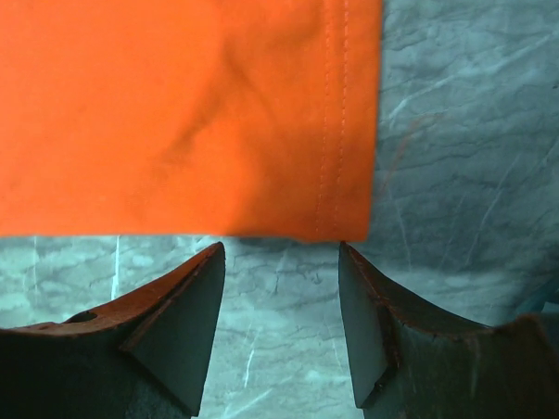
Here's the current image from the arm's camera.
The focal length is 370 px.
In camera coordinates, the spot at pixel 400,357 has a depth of 63 millimetres.
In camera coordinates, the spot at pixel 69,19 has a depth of 125 millimetres.
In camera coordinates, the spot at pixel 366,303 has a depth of 89 millimetres.
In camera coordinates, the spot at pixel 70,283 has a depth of 186 millimetres.
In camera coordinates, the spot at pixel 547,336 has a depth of 31 millimetres.
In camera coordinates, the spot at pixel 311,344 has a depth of 183 millimetres.
